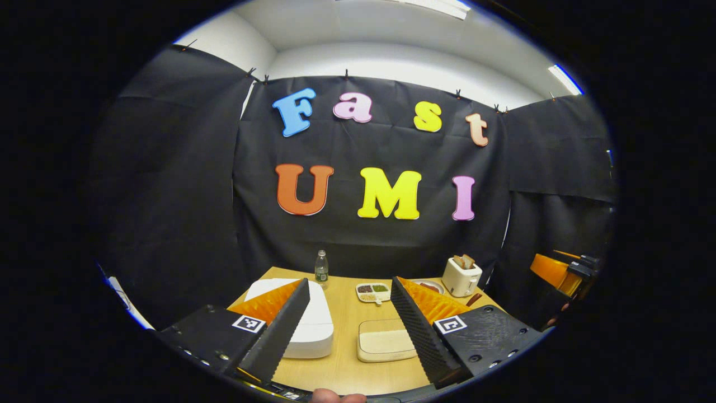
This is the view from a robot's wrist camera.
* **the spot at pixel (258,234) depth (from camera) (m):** 0.879
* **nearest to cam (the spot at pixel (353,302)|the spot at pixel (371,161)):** spot at pixel (353,302)
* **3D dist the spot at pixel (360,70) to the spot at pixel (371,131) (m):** 0.519
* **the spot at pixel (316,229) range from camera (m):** 0.887
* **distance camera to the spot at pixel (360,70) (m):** 0.822
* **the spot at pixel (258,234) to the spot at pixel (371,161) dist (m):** 0.760
